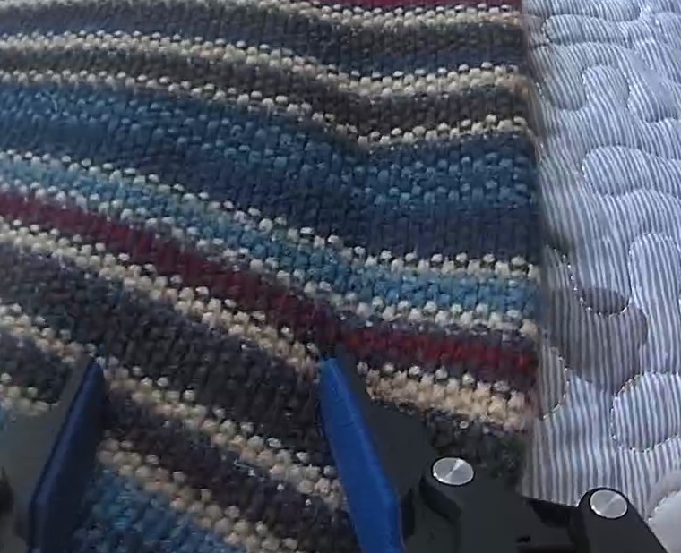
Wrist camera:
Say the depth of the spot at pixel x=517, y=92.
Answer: 0.140 m.
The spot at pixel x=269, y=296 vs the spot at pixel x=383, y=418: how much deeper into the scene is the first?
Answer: 0.026 m.
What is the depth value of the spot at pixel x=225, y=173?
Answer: 0.137 m.
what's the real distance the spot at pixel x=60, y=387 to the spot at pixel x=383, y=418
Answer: 0.070 m.
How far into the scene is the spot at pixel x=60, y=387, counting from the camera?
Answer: 0.109 m.
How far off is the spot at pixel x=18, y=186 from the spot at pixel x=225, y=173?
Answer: 0.061 m.
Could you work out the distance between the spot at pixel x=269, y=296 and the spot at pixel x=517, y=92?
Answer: 0.087 m.
